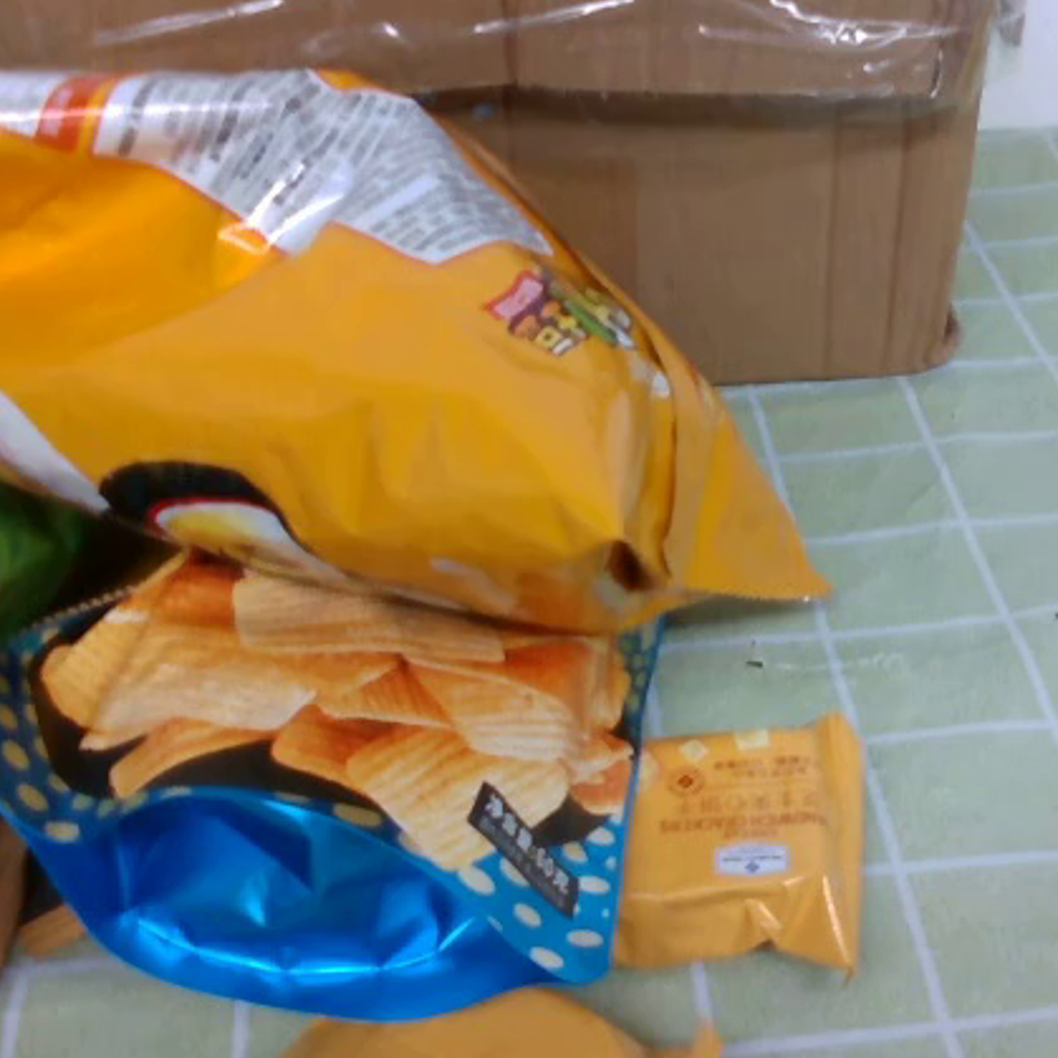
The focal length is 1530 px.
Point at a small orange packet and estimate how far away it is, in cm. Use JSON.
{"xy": [751, 839], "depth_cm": 31.3}
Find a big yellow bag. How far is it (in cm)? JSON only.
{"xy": [299, 332], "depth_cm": 26.7}
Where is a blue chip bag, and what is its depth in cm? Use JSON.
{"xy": [324, 814], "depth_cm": 25.9}
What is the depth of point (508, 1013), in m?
0.282
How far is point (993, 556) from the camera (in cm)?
41.8
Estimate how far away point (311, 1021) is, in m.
0.315
